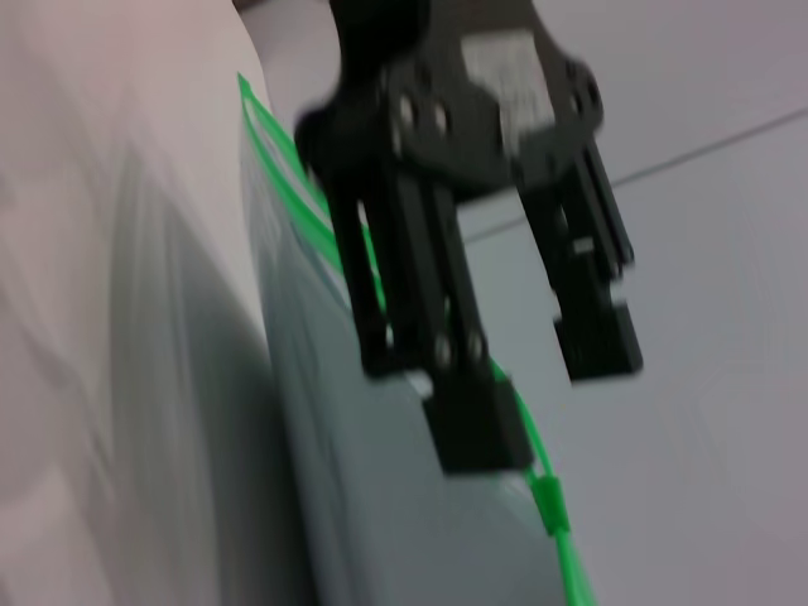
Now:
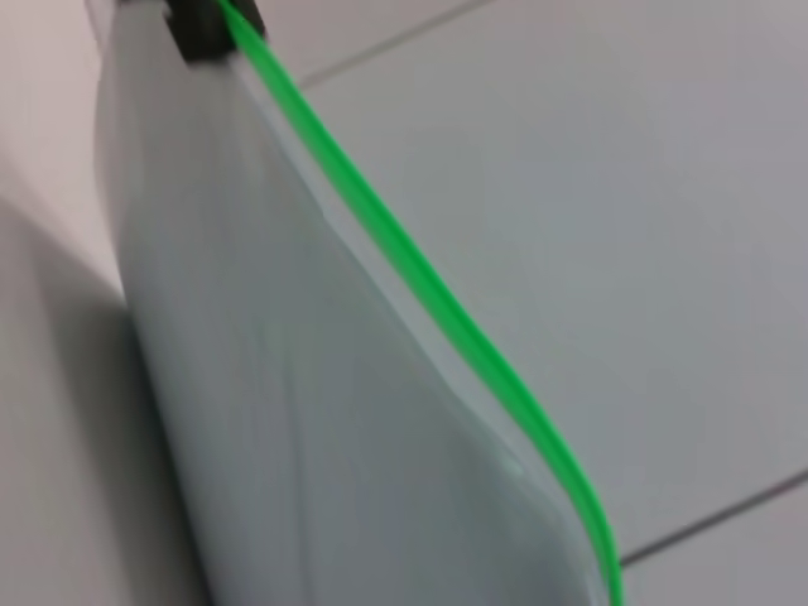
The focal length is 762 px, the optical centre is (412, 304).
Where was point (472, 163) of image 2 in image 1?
[659, 336]
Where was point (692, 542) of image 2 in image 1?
out of view
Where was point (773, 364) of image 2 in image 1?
out of view
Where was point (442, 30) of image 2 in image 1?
[631, 194]
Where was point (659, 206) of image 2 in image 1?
out of view
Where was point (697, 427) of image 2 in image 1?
out of view
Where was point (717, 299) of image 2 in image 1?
out of view
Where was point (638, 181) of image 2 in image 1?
out of view
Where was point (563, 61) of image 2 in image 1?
[764, 236]
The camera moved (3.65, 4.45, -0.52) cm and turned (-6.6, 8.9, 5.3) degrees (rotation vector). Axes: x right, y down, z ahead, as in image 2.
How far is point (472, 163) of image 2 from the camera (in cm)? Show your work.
Same point in image 1: (659, 336)
Lens distortion: small
With the camera's turn undone = (659, 336) rotated by (6.6, -8.9, -5.3) degrees = (532, 232)
Parallax in y = 232 − 163 = 69 px
Pixels from centre = 232 − 304 = -72 px
Depth = (focal length × move down − pixels from centre × move ahead) / parallax = (762 × 4.45 − (-72) × (-0.52)) / 69 = (3390.9 − 37.44) / 69 = 3353.46 / 69 = 48.6 cm
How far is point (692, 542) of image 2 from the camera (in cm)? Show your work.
Same point in image 1: out of view, so can't triangulate
Depth by eye ≈ 38.1 cm
